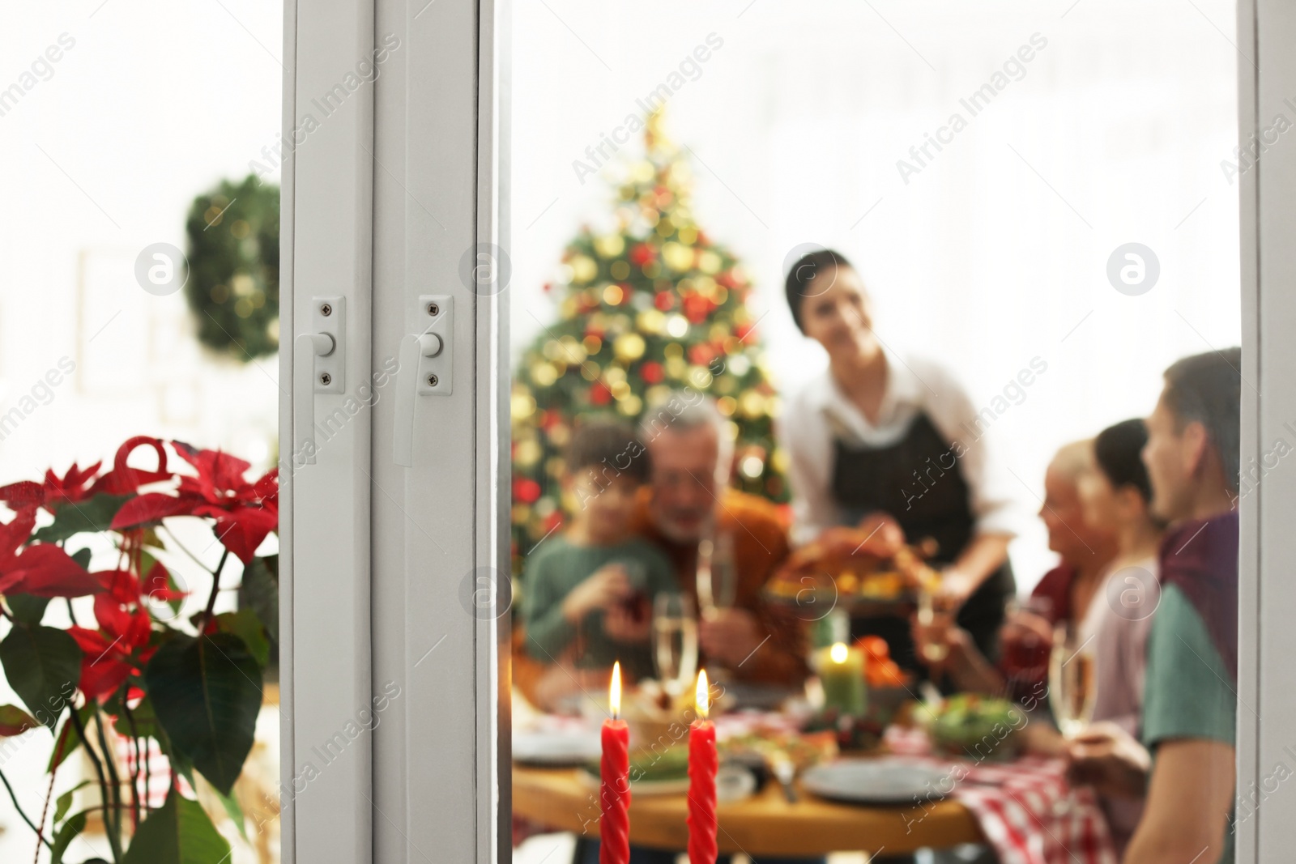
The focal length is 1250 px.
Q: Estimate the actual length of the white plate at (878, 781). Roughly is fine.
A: 0.2 m
